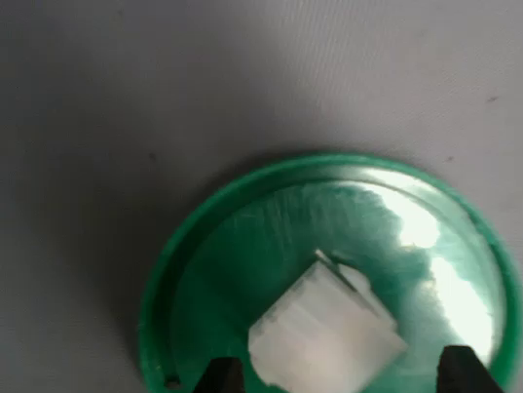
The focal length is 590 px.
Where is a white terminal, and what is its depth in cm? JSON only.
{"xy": [327, 352], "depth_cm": 14.0}
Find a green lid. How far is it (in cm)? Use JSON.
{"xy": [195, 262], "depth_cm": 13.3}
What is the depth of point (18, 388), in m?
0.139
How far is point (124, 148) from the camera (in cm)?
12.4
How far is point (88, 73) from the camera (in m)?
0.119
